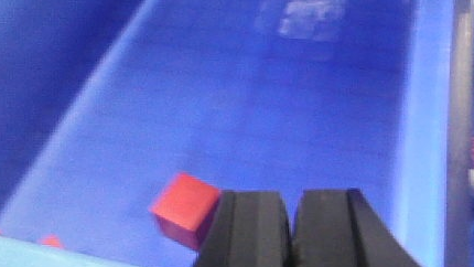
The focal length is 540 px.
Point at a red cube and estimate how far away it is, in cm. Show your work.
Pixel: (184, 207)
Endpoints: (170, 237), (199, 180)
Size in the image = √((199 − 170)² + (237 − 180)²) = 64 px
Actual size ≈ 4.4 cm
Distance from the camera = focal length × actual size / size in the image = 540 × 4.4 / 64 = 37.1 cm
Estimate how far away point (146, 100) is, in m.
0.50
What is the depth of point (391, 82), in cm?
49.8
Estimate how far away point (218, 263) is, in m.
0.09
